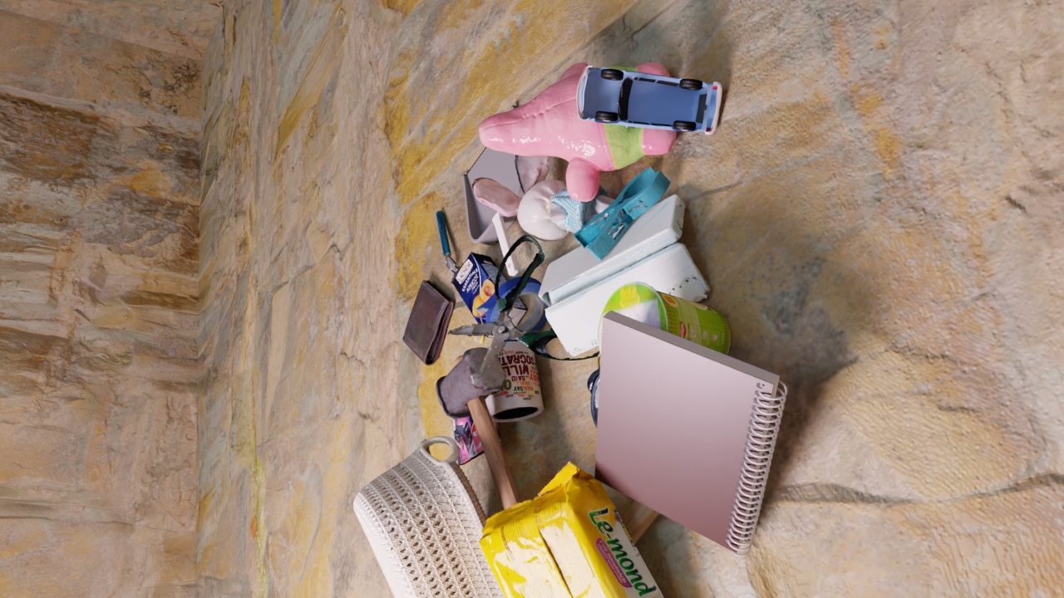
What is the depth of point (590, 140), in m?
0.856
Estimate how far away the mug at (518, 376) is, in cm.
103.6
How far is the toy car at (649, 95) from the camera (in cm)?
81.2
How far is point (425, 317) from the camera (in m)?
1.270
